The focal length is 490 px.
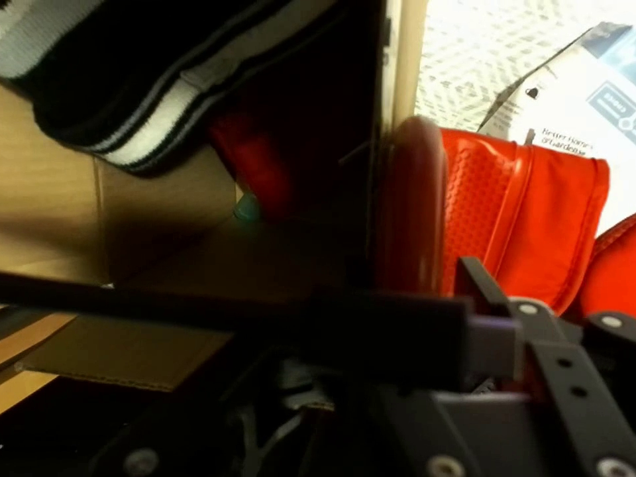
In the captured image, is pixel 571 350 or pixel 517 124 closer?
pixel 571 350

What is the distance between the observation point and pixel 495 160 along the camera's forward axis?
314 millimetres

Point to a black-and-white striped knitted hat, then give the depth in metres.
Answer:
[149,99], 0.232 metres

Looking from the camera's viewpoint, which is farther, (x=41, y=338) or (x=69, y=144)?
(x=41, y=338)

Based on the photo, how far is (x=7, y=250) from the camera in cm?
24.6

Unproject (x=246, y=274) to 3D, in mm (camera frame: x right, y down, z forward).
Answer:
(-46, 23, 311)

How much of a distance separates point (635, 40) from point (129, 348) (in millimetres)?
343

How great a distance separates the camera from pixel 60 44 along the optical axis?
0.193 metres

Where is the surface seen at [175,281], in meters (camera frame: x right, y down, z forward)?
(-0.088, 0.026, 0.301)

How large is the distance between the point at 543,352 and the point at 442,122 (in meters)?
0.320

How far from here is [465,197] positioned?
1.061ft

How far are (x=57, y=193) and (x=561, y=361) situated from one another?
0.256 meters

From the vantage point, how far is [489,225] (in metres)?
0.324

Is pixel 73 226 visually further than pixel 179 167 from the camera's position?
No

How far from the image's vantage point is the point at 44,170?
256mm

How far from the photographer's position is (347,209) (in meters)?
0.392

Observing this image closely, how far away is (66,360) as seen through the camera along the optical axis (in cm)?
21.2

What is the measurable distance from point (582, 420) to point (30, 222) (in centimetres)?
26.2
